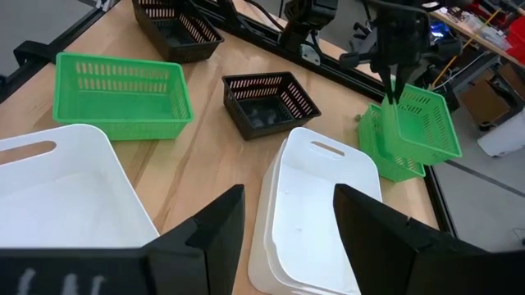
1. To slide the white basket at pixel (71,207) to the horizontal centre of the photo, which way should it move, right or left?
right
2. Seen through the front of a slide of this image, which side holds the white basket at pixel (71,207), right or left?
left
